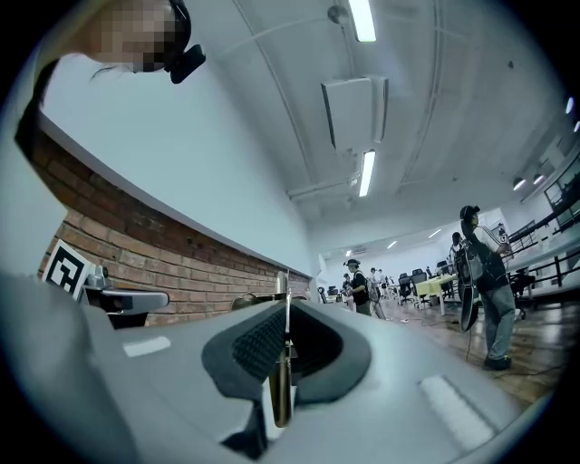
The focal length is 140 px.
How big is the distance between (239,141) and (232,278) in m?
1.241

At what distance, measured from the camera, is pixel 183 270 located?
0.602 meters

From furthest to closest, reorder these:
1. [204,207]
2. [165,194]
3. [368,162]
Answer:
1. [368,162]
2. [204,207]
3. [165,194]

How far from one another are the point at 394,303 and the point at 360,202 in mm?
3973

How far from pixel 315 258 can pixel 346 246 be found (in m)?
0.896

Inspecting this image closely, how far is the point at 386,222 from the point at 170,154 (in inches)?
167.39

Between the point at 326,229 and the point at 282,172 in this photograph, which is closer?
the point at 282,172

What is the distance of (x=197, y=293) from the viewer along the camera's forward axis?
64.4 centimetres

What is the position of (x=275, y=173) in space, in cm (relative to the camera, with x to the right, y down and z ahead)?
(-20.5, -94.2, 209.5)

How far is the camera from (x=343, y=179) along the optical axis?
2.252 m

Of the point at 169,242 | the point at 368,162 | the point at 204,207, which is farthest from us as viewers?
the point at 368,162

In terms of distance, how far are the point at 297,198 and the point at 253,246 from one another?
6.093 ft

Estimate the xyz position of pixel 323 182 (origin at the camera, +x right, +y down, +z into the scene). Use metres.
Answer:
(0.628, -0.889, 2.336)

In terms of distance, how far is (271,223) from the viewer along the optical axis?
1.536 m

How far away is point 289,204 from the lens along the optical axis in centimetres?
255.8

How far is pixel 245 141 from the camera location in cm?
126.0

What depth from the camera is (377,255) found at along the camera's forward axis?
4350 mm

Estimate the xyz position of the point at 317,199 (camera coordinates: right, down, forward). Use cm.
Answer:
(69.5, -78.6, 323.0)

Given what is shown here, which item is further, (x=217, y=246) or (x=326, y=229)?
(x=326, y=229)

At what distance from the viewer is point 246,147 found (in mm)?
1262

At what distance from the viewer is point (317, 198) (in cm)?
321.1

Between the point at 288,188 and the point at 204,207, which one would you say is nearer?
the point at 204,207

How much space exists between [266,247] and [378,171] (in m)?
3.080
